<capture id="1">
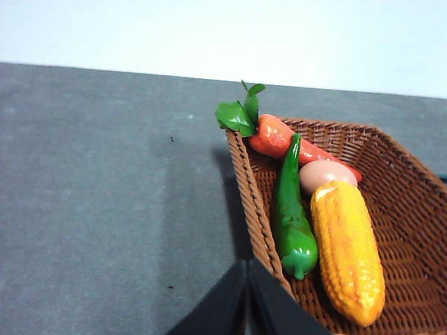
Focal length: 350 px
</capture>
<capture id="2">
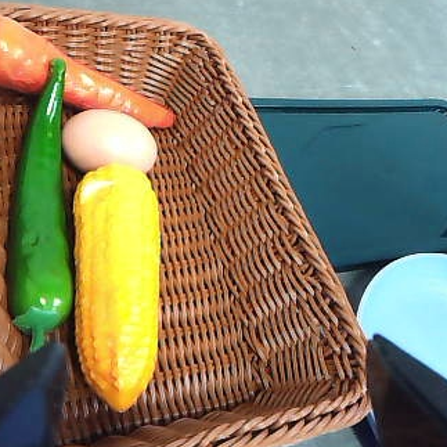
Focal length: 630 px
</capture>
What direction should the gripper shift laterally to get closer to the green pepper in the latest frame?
left

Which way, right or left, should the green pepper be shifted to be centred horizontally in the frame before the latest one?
left

